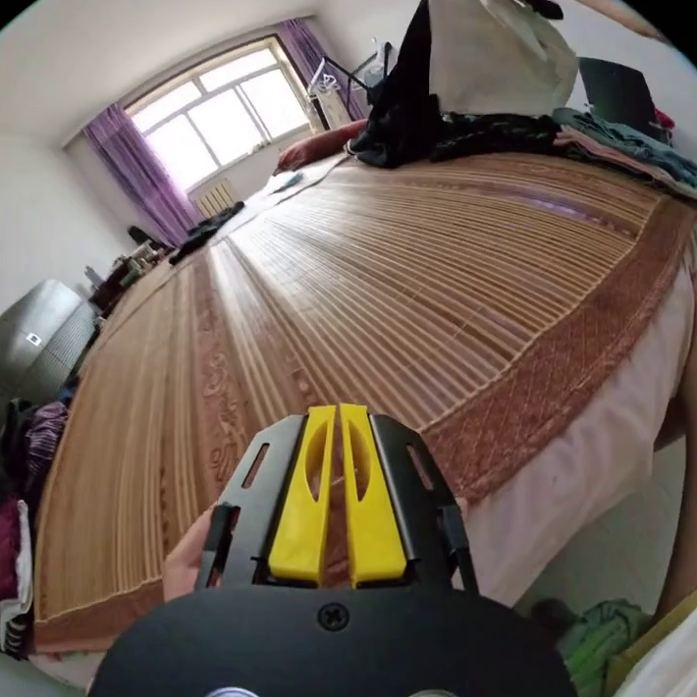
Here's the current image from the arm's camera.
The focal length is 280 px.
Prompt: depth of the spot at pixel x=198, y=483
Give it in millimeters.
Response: 241 millimeters

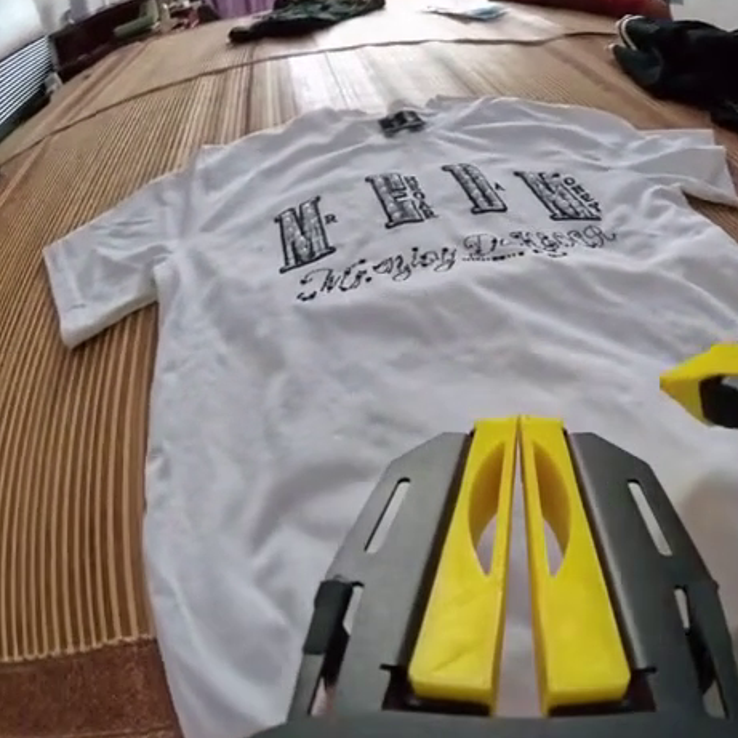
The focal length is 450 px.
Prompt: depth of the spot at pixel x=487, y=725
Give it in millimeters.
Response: 45 millimeters

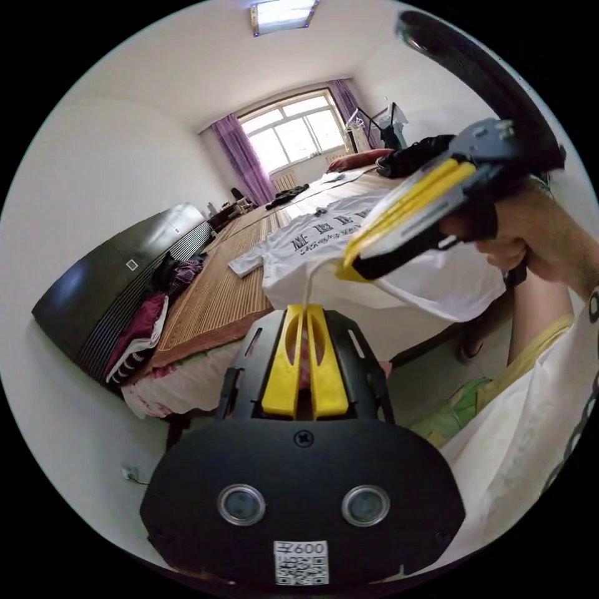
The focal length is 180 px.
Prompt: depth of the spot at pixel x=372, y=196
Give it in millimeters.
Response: 711 millimeters

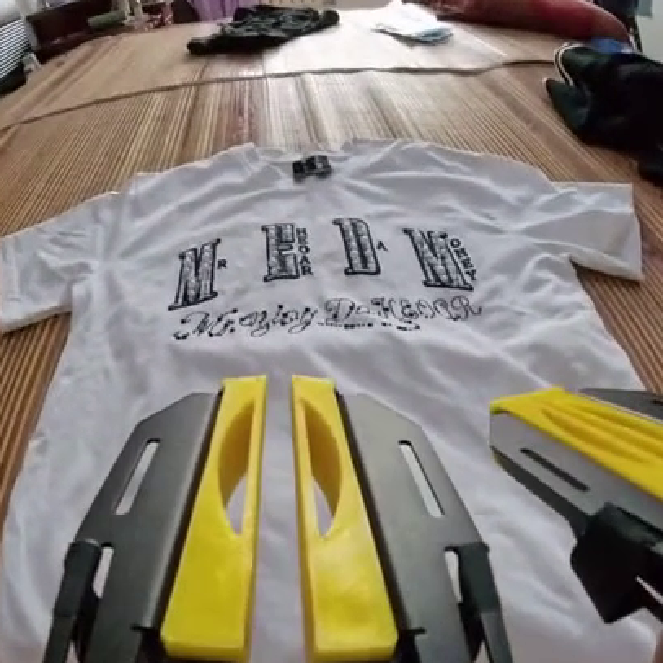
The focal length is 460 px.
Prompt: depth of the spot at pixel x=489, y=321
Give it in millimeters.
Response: 483 millimeters

